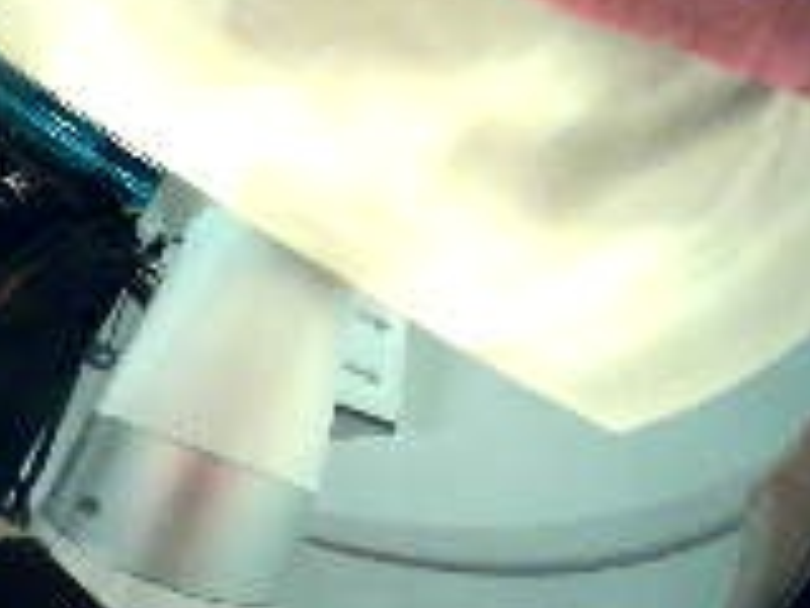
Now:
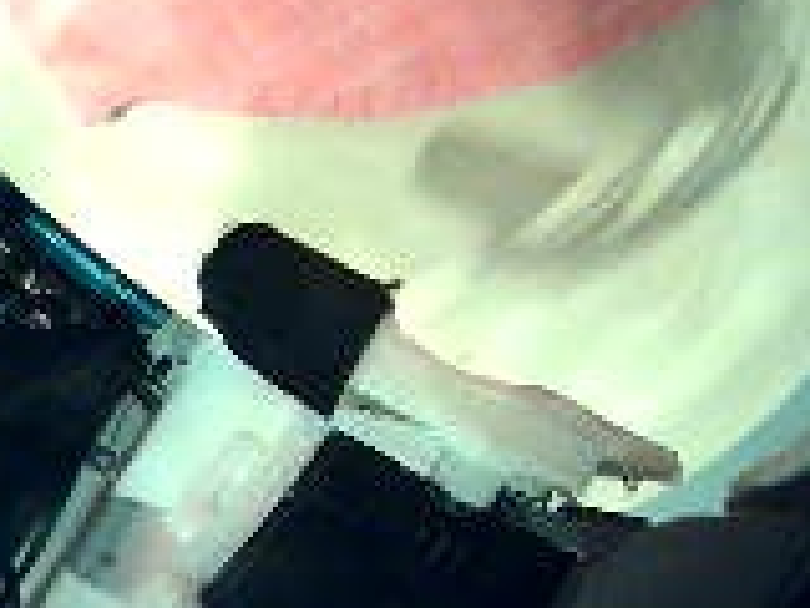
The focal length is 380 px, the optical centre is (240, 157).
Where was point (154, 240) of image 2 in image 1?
[129, 61]
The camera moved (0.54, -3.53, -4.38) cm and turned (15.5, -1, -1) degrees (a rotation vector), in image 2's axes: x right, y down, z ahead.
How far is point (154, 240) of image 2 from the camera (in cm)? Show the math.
Same point in image 1: (129, 61)
Lens distortion: small
With the camera's turn undone = (129, 61) rotated by (-15.5, 1, 1) degrees = (140, 164)
Disparity in y = 164 - 240 = -76 px
Pixels from centre = 164 - 157 = 7 px
Depth = (focal length × move down - pixels from centre × move ahead) / disparity = (380 × (-3.53) - 7 × (-4.38)) / (-76) = (-1341.4 - (-30.66)) / (-76) = -1310.74 / (-76) = 17.2 cm
